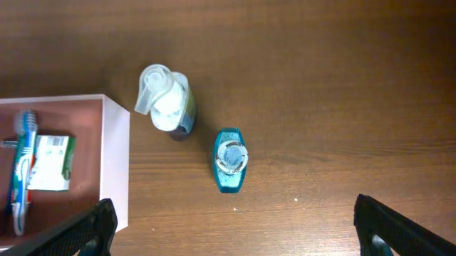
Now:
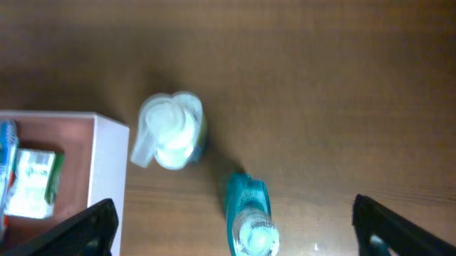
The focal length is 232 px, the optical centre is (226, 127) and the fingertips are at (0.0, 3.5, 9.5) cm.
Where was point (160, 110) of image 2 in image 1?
[154, 73]
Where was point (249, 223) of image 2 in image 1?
[224, 144]
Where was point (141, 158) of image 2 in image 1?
[142, 108]
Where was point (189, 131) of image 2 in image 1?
[178, 95]
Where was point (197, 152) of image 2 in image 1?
[187, 120]
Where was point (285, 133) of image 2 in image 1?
[260, 106]
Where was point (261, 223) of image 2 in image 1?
[233, 143]
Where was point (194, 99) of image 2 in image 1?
[182, 76]
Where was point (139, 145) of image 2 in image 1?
[140, 99]
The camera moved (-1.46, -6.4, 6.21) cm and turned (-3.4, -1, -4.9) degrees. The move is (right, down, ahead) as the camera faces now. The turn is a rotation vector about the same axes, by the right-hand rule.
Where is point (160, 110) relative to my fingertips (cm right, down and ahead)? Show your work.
Match in image 1: (154, 73)
Lens distortion: small
Corrected for the turn = (154, 73) rotated by (3.4, 1, 4.9) degrees = (163, 53)
Parallax in y = 53 - 110 = -57 px
Pixels from centre = 53 - 127 = -74 px
Depth = (focal length · move down - pixels from centre · move ahead) / parallax = (232 · (-6.4) - (-74) · 6.21) / (-57) = (-1484.8 - (-459.54)) / (-57) = -1025.26 / (-57) = 18.0 cm
Right of the camera = (x - centre x) · depth / focal length = (160 - 226) · 18.0 / 232 = -5.1 cm
Down from the camera = (y - centre y) · depth / focal length = (110 - 127) · 18.0 / 232 = -1.3 cm
Offset = (right, down, depth) - fingertips = (-5.1, -1.3, 18.0) - (0.0, 3.5, 9.5) = (-5.1, -4.8, 8.5) cm
Between the fingers? no
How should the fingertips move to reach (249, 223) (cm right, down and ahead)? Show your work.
Match in image 1: (224, 144)
Lens distortion: small
Corrected for the turn = (224, 144) rotated by (3.4, 1, 4.9) degrees = (227, 130)
Parallax in y = 130 - 223 = -93 px
Pixels from centre = 130 - 127 = 3 px
Depth = (focal length · move down - pixels from centre · move ahead) / parallax = (232 · (-6.4) - 3 · 6.21) / (-93) = (-1484.8 - 18.63) / (-93) = -1503.43 / (-93) = 16.2 cm
Right of the camera = (x - centre x) · depth / focal length = (249 - 226) · 16.2 / 232 = 1.6 cm
Down from the camera = (y - centre y) · depth / focal length = (223 - 127) · 16.2 / 232 = 6.7 cm
Offset = (right, down, depth) - fingertips = (1.6, 6.7, 16.2) - (0.0, 3.5, 9.5) = (1.6, 3.2, 6.7) cm
Between the fingers? no
